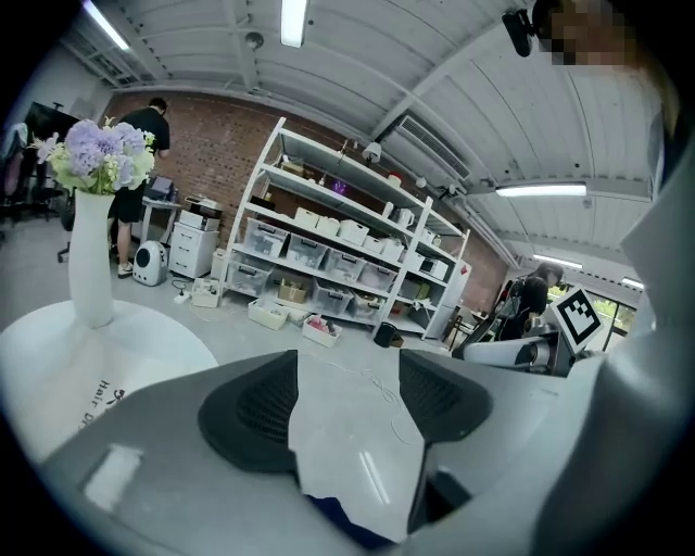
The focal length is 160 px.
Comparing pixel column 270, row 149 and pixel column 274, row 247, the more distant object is pixel column 270, row 149.
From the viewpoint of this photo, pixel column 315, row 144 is 1.38 metres away.
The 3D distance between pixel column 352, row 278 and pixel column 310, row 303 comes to 0.57 metres.
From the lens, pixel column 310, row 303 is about 1.84 metres away.
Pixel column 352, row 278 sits 1.82 metres from the camera.
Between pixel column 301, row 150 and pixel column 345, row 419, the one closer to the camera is pixel column 345, row 419.
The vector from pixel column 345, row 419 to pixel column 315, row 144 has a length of 2.25 metres.
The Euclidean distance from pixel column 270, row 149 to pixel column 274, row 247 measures 1.43 metres.
